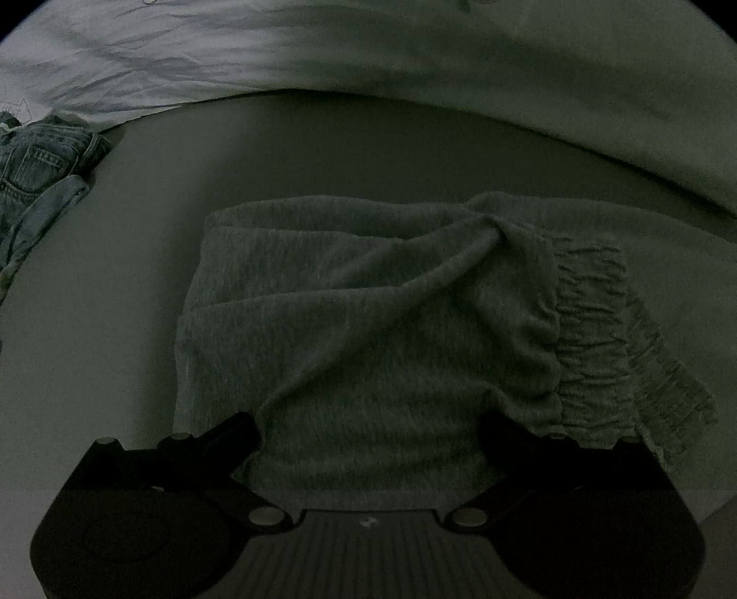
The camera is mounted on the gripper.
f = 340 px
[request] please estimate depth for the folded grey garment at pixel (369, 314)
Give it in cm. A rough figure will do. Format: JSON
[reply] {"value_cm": 13}
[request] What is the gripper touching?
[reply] A grey garment.
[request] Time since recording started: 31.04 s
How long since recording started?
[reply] 31.04 s
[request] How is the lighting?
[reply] The photo is very dark and dimly lit.
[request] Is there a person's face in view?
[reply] No, there is no face in view.
